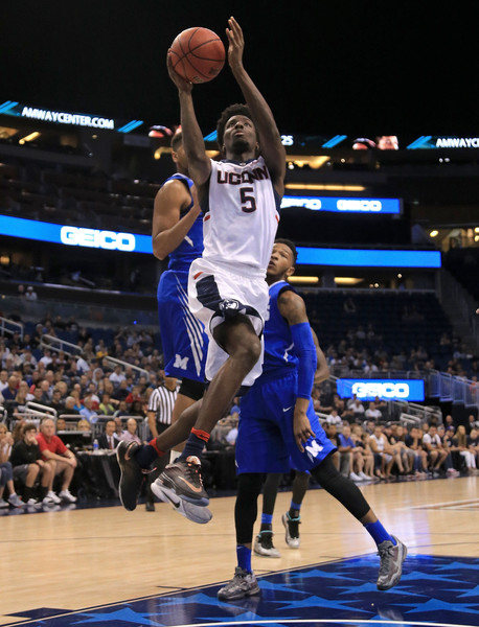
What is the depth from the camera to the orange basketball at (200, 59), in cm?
430.5
